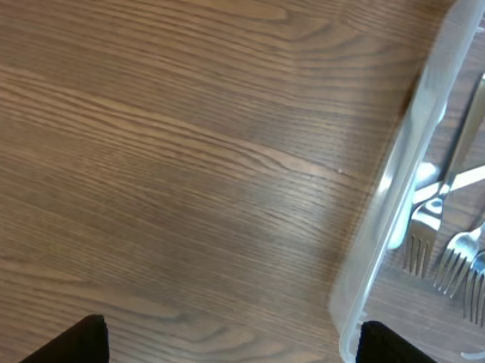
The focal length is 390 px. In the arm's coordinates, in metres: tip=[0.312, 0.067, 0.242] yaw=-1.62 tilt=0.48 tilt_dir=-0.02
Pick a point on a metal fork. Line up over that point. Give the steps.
Metal fork: at (426, 215)
Going straight down, the gripper lands at: (238, 241)
Offset right in the picture ≈ 0.165 m
Offset up in the picture ≈ 0.024 m
Picture right, in the arm's axes = (cos(yaw), sin(yaw)) = (cos(-1.62), sin(-1.62)) = (-0.049, -0.999)
Picture up, in the arm's axes = (-sin(yaw), cos(yaw)) = (0.999, -0.049)
Move = offset right × picture right + offset up × picture up = 0.165 × (-0.049, -0.999) + 0.024 × (0.999, -0.049) = (0.016, -0.166) m
New position = tip + move = (0.312, 0.067) + (0.016, -0.166) = (0.328, -0.099) m
Distance to move = √(0.016² + (-0.166)²) = 0.167 m
Already lined up (within 0.02 m)? 0.167 ≥ 0.02, so no
